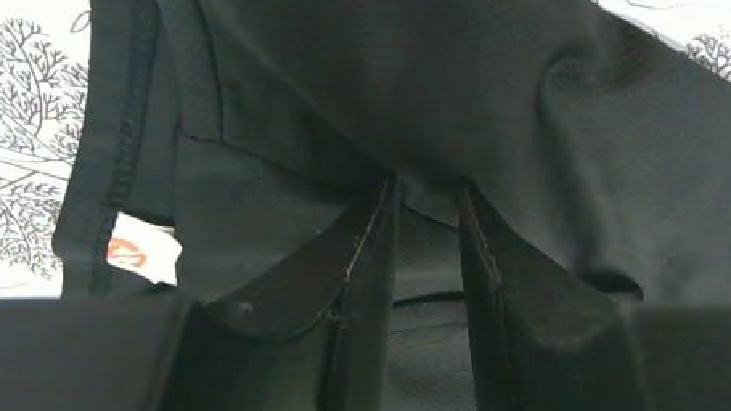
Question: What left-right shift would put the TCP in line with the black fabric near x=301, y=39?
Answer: 0.9 inches left

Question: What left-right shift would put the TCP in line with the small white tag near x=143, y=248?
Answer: 2.8 inches left

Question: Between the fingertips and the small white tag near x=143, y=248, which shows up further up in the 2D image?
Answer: the fingertips

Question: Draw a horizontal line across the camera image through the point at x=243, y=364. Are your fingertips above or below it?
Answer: above

